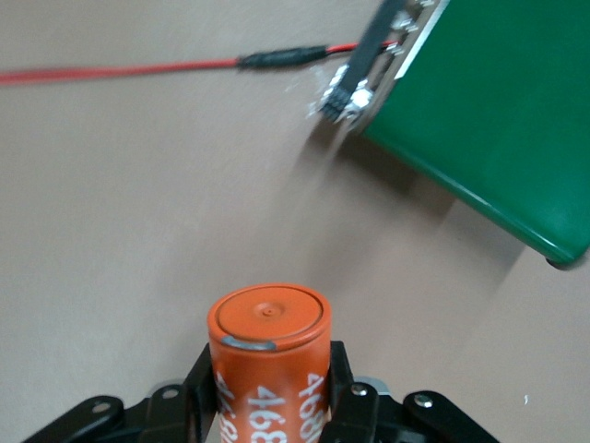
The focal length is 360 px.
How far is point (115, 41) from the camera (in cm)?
22.6
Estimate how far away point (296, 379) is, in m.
0.113
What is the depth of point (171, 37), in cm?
22.9
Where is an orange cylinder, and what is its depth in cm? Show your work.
Position in the image: (269, 329)
Edge pixels: (213, 363), (328, 363)
Size in pixels = 328 - 213 = 115 px
Actual size ~ 3.9 cm
Depth = focal length * actual size / size in pixels = 360 * 3.9 / 115 = 12.2 cm
